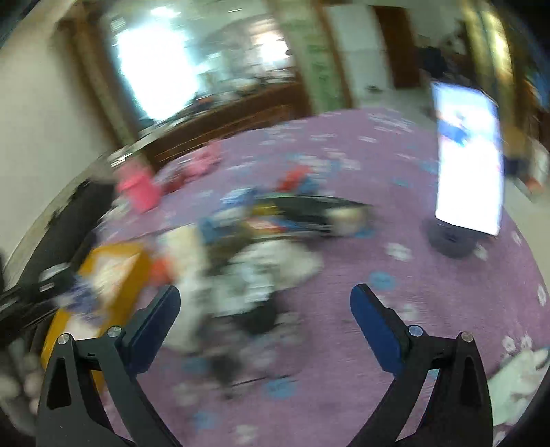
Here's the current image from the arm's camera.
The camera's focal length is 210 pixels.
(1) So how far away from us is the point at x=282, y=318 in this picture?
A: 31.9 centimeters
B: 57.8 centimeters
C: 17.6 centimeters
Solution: C: 17.6 centimeters
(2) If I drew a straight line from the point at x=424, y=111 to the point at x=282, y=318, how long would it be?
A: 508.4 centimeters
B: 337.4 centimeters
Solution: B: 337.4 centimeters
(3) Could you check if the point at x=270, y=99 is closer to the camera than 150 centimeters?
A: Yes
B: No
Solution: A: Yes
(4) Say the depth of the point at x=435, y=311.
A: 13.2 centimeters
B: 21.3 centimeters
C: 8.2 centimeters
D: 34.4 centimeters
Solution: A: 13.2 centimeters
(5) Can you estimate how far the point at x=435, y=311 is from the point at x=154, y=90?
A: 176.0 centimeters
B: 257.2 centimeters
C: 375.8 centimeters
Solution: A: 176.0 centimeters
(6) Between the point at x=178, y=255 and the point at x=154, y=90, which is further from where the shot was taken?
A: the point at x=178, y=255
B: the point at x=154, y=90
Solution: B: the point at x=154, y=90
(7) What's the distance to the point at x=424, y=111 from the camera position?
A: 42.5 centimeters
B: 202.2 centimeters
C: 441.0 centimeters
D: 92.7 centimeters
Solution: B: 202.2 centimeters
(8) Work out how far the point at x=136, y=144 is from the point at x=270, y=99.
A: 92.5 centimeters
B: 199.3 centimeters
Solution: A: 92.5 centimeters
